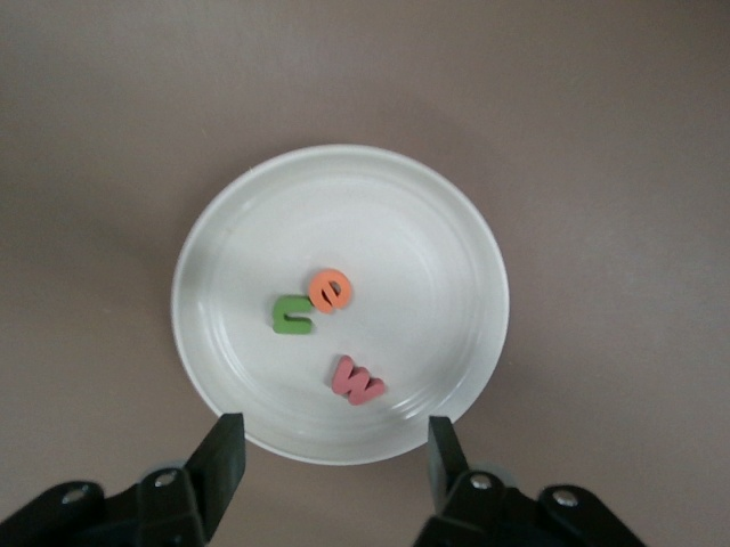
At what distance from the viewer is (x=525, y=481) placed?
32.4cm

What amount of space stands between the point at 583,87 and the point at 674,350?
193 millimetres

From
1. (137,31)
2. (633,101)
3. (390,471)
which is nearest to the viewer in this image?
(137,31)

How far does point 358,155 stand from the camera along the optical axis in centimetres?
24.5

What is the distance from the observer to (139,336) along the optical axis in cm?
28.2

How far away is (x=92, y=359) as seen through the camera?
28.4cm

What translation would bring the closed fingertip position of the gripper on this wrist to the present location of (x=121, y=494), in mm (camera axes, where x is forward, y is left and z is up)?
(-51, 53, 3)

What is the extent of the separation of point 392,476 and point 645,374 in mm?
194

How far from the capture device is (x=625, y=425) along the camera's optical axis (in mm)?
320

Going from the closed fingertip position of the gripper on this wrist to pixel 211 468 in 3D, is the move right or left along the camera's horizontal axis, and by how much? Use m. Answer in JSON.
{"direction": "left", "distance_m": 0.033}

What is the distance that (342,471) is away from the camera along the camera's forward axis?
0.312 metres

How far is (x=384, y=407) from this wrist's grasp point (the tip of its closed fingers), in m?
0.136

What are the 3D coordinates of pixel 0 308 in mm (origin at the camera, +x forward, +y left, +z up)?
(273, 229, -21)

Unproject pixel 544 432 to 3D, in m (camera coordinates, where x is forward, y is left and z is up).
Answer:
(0.317, -0.128, -0.114)

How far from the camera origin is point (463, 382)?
0.930 feet

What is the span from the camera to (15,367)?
0.923 ft

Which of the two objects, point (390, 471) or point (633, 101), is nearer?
point (633, 101)

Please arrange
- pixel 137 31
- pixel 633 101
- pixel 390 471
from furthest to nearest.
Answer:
pixel 390 471, pixel 633 101, pixel 137 31

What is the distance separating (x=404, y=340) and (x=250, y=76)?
18.4 centimetres

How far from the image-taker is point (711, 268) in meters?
0.297

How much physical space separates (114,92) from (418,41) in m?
0.177

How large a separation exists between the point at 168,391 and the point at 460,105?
0.261m

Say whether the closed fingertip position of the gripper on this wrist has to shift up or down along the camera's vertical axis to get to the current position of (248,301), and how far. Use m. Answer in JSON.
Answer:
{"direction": "up", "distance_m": 0.044}

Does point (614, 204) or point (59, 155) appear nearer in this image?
point (59, 155)

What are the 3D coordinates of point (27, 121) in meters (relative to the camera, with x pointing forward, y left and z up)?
(0.251, 0.195, 0.088)

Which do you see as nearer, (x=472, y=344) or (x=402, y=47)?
(x=402, y=47)

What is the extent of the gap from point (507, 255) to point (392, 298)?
0.261 feet
